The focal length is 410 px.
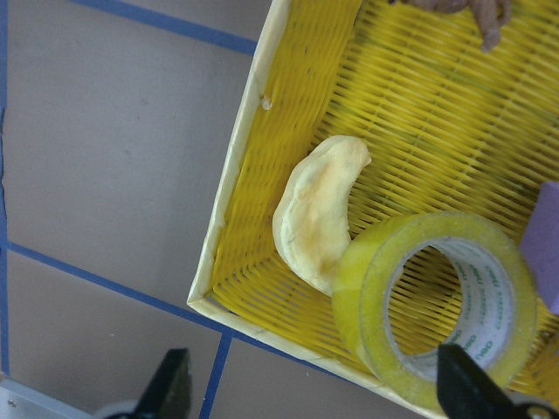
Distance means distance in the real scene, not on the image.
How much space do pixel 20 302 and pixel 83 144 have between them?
7.94 inches

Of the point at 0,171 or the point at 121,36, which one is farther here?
the point at 0,171

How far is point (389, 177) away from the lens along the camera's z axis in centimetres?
28.1

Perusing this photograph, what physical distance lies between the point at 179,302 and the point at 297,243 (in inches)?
6.43

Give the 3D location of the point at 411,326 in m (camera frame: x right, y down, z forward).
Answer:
(0.099, 0.088, 0.307)

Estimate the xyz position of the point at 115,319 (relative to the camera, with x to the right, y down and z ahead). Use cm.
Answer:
(-16.0, 10.5, 39.3)

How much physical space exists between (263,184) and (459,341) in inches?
6.44

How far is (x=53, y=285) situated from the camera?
39.6 cm

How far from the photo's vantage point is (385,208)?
0.29 m

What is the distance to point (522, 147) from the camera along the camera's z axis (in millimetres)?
256

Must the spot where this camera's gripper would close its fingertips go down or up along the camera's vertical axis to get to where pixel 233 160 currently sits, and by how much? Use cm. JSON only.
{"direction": "up", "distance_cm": 8.7}

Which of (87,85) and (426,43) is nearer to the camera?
(426,43)

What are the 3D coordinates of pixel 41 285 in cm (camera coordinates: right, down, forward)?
(-23.7, 7.5, 40.1)

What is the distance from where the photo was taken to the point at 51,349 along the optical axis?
1.416ft

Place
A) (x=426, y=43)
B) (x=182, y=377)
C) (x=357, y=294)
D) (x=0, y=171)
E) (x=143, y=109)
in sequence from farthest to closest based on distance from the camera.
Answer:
(x=0, y=171) > (x=143, y=109) > (x=426, y=43) > (x=357, y=294) > (x=182, y=377)

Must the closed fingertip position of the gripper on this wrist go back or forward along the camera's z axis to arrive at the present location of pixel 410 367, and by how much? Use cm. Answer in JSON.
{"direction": "forward", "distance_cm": 6.2}

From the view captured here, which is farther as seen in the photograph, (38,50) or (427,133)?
(38,50)

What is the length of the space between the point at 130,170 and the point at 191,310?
5.32 inches

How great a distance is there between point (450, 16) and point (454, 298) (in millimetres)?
193

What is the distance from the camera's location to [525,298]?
23.5cm

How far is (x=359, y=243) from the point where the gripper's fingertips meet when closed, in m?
0.10

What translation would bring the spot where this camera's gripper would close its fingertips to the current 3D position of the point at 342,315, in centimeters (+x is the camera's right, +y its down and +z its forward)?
(2.5, 0.5, 8.1)

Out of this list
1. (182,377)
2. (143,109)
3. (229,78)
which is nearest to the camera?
(182,377)

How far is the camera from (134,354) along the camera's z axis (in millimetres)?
405

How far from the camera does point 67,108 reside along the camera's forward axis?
32.3 cm

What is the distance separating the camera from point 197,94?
295 millimetres

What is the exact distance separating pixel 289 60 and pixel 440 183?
0.13 meters
